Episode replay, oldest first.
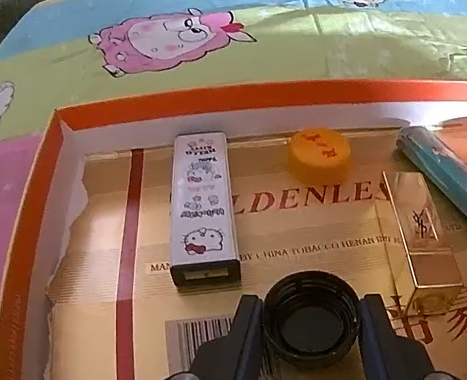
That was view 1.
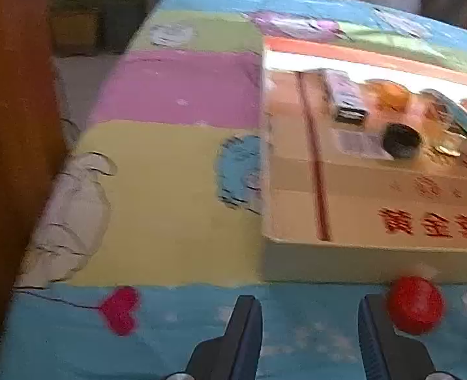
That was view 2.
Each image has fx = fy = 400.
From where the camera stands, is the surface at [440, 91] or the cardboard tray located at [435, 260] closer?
the cardboard tray located at [435, 260]
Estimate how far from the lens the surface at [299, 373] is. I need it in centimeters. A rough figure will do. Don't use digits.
sixteen centimetres
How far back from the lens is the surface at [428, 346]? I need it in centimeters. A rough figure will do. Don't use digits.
seventeen centimetres
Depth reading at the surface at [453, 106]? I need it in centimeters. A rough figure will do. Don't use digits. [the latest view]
thirty-two centimetres
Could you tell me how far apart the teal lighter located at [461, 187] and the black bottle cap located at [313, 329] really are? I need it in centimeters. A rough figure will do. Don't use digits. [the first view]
ten centimetres
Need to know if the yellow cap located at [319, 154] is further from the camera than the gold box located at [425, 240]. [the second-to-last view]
yep
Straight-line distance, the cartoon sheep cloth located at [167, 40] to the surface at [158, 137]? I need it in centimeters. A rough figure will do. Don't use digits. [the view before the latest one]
thirteen centimetres
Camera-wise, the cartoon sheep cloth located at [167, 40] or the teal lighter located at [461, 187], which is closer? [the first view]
the teal lighter
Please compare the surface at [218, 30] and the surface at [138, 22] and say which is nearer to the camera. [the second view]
the surface at [218, 30]
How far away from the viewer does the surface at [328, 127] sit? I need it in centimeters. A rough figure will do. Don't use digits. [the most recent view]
twenty-eight centimetres
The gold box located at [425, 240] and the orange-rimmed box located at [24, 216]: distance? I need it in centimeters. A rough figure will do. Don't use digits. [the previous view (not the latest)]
fifteen centimetres
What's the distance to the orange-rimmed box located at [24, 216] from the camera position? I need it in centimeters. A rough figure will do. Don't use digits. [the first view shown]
fourteen centimetres
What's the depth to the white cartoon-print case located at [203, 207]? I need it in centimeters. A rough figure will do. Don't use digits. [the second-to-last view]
fifteen centimetres
